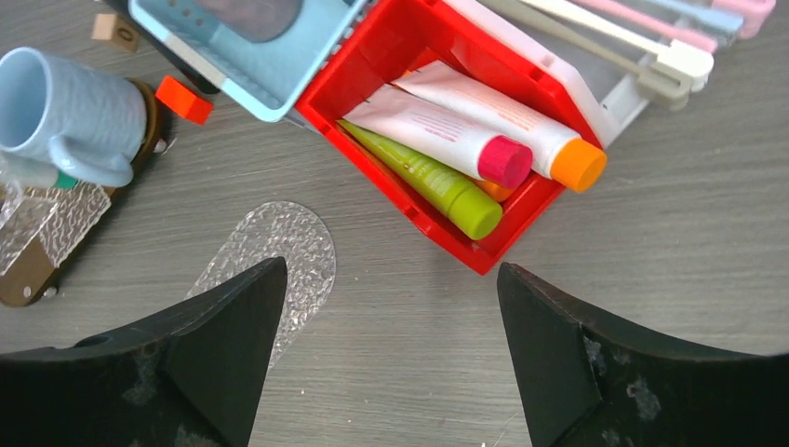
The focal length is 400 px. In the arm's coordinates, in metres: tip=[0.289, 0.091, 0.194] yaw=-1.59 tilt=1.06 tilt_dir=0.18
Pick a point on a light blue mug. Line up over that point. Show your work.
Light blue mug: pixel (73, 107)
Spot straight below the gripper: (470, 278)
Gap right in the picture ≈ -0.318 m
Gap up in the picture ≈ 0.142 m
Picture right, in the arm's axes = (cos(yaw), sin(yaw)) = (cos(-1.59), sin(-1.59)) = (-0.019, -1.000)
Picture up, in the arm's axes = (-sin(yaw), cos(yaw)) = (1.000, -0.019)
Move = gap right · picture right + gap up · picture up = -0.318 · (-0.019, -1.000) + 0.142 · (1.000, -0.019) = (0.148, 0.315) m
Target = tip + move = (0.289, 0.091) + (0.148, 0.315) = (0.437, 0.406) m
Length of the move = √(0.148² + 0.315²) = 0.348 m
Lined up before moving (within 0.02 m)? 0.348 ≥ 0.02, so no
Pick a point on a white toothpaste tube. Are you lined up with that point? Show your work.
White toothpaste tube: pixel (459, 142)
Spot straight below the gripper: (470, 278)
Gap right in the picture ≈ 0.009 m (measured in the arm's xy plane; from this camera angle, the point appears left of the landing spot)
Gap up in the picture ≈ 0.079 m
Picture right, in the arm's axes = (cos(yaw), sin(yaw)) = (cos(-1.59), sin(-1.59)) = (-0.019, -1.000)
Picture up, in the arm's axes = (-sin(yaw), cos(yaw)) = (1.000, -0.019)
Move = gap right · picture right + gap up · picture up = 0.009 · (-0.019, -1.000) + 0.079 · (1.000, -0.019) = (0.079, -0.011) m
Target = tip + move = (0.289, 0.091) + (0.079, -0.011) = (0.368, 0.080) m
Length of the move = √(0.079² + (-0.011)²) = 0.080 m
Lined up (within 0.02 m)? 0.080 ≥ 0.02, so no
